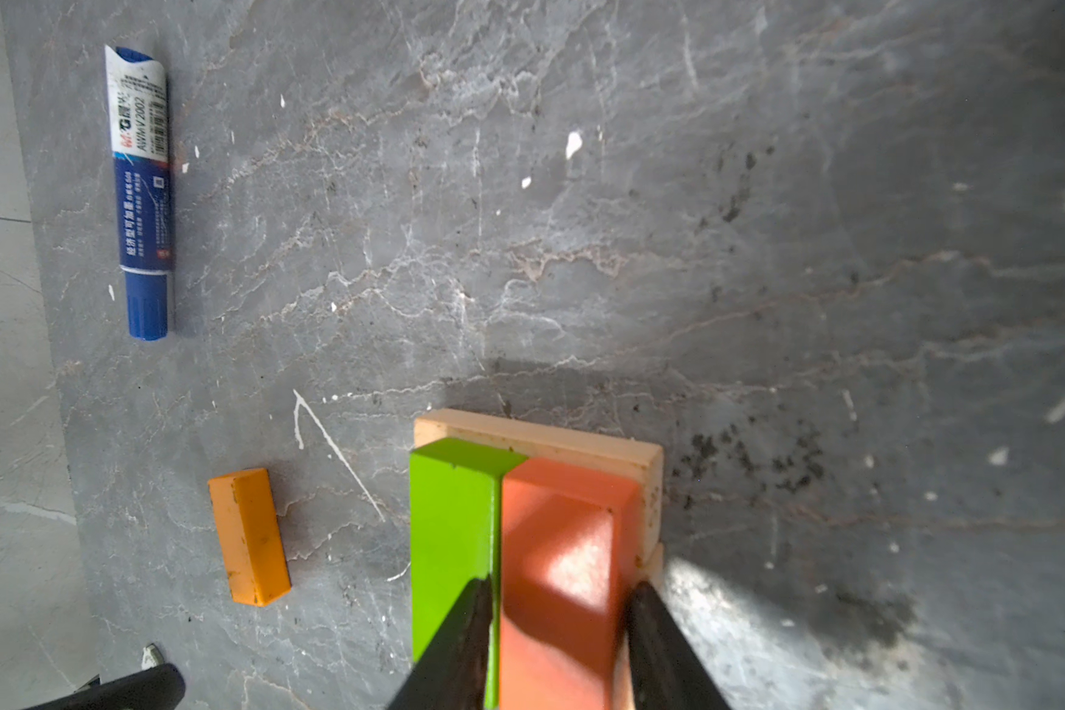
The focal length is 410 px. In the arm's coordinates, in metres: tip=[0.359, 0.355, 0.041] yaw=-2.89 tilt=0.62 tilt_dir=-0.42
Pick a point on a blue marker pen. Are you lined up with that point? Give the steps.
Blue marker pen: pixel (136, 74)
Where the gripper would land if lowered straight down: (555, 598)
Error right in the image ≈ -0.225 m
Error up in the image ≈ 0.167 m
Image right, in the arm's axes = (cos(yaw), sin(yaw)) = (cos(-2.89), sin(-2.89)) = (-0.969, -0.249)
Image up, in the arm's axes = (-sin(yaw), cos(yaw)) = (0.249, -0.969)
Move = error right × image right + error up × image up = -0.225 × (-0.969, -0.249) + 0.167 × (0.249, -0.969) = (0.260, -0.106) m
Goal = tip + move = (0.359, 0.355) + (0.260, -0.106) = (0.619, 0.249) m
Distance to move = √(0.260² + (-0.106)²) = 0.281 m
Lined up (within 0.02 m)? 0.281 ≥ 0.02, so no
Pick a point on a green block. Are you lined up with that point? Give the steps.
Green block: pixel (456, 469)
Where the gripper would land if lowered straight down: (555, 598)
Error right in the image ≈ -0.027 m
Error up in the image ≈ 0.025 m
Image right, in the arm's axes = (cos(yaw), sin(yaw)) = (cos(-2.89), sin(-2.89)) = (-0.969, -0.249)
Image up, in the arm's axes = (-sin(yaw), cos(yaw)) = (0.249, -0.969)
Move = error right × image right + error up × image up = -0.027 × (-0.969, -0.249) + 0.025 × (0.249, -0.969) = (0.032, -0.018) m
Goal = tip + move = (0.359, 0.355) + (0.032, -0.018) = (0.391, 0.337) m
Distance to move = √(0.032² + (-0.018)²) = 0.037 m
Lined up (within 0.02 m)? 0.037 ≥ 0.02, so no
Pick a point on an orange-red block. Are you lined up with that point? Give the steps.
Orange-red block: pixel (569, 543)
Where the gripper would land if lowered straight down: (555, 598)
Error right in the image ≈ 0.005 m
Error up in the image ≈ 0.016 m
Image right, in the arm's axes = (cos(yaw), sin(yaw)) = (cos(-2.89), sin(-2.89)) = (-0.969, -0.249)
Image up, in the arm's axes = (-sin(yaw), cos(yaw)) = (0.249, -0.969)
Move = error right × image right + error up × image up = 0.005 × (-0.969, -0.249) + 0.016 × (0.249, -0.969) = (-0.001, -0.017) m
Goal = tip + move = (0.359, 0.355) + (-0.001, -0.017) = (0.358, 0.338) m
Distance to move = √((-0.001)² + (-0.017)²) = 0.017 m
Lined up (within 0.02 m)? 0.017 < 0.02, so yes
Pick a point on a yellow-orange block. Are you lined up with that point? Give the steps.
Yellow-orange block: pixel (241, 493)
Where the gripper would land if lowered straight down: (555, 598)
Error right in the image ≈ -0.172 m
Error up in the image ≈ -0.013 m, ignoring height (the point only appears above the landing spot because of the viewpoint)
Image right, in the arm's axes = (cos(yaw), sin(yaw)) = (cos(-2.89), sin(-2.89)) = (-0.969, -0.249)
Image up, in the arm's axes = (-sin(yaw), cos(yaw)) = (0.249, -0.969)
Move = error right × image right + error up × image up = -0.172 × (-0.969, -0.249) + (-0.013) × (0.249, -0.969) = (0.163, 0.055) m
Goal = tip + move = (0.359, 0.355) + (0.163, 0.055) = (0.522, 0.410) m
Distance to move = √(0.163² + 0.055²) = 0.172 m
Lined up (within 0.02 m)? 0.172 ≥ 0.02, so no
